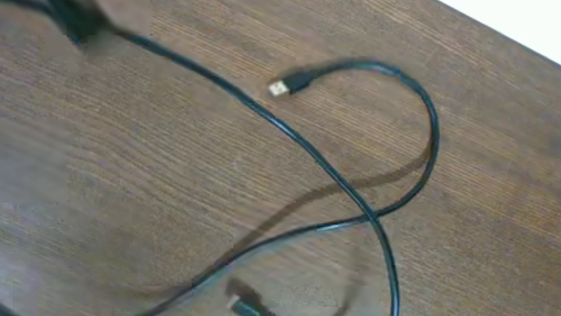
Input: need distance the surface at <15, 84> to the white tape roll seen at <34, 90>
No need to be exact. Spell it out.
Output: Not in frame
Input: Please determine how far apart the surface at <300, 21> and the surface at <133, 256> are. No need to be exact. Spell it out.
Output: Twenty-three centimetres
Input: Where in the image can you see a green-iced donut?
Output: Green-iced donut not visible
